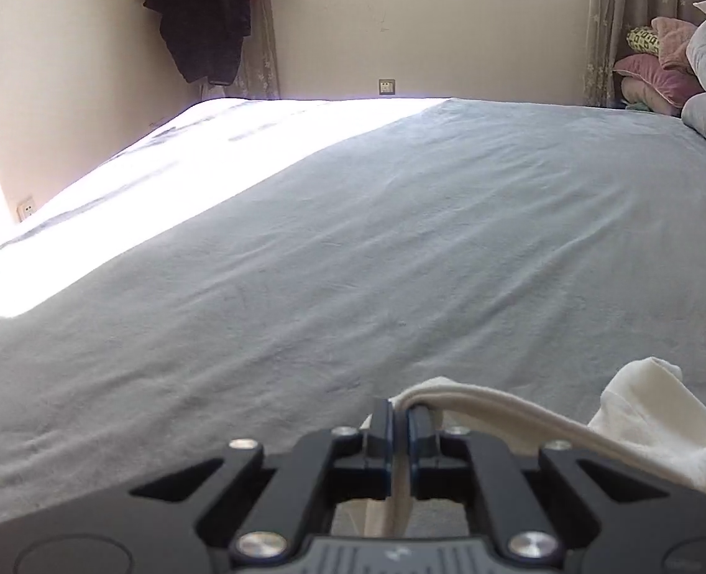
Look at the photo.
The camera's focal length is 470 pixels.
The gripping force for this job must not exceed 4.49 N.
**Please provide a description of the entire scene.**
A black gripper in the foreground grasps a piece of white fabric over a bed with a grey cover, part of which is brightly sunlit on the left. Pillows or cushions are piled at the upper right, and a dark garment hangs near a curtain at the upper left. Pale walls with electrical outlets are visible beyond the bed.

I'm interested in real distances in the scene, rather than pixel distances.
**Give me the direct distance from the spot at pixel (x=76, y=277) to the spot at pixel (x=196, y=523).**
66.1 cm

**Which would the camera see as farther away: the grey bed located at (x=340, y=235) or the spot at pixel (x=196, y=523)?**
the grey bed located at (x=340, y=235)

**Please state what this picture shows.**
The picture shows a black gripper holding a white cloth above a bed with a grey cover.

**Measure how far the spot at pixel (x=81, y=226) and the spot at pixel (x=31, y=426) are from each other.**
50.2 cm

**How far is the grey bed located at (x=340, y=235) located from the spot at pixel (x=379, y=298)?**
15.2 cm

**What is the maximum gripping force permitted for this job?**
The maximum permitted gripping force is 4.49 N.

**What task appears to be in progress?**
The gripper appears to be handling a white cloth on the bed.

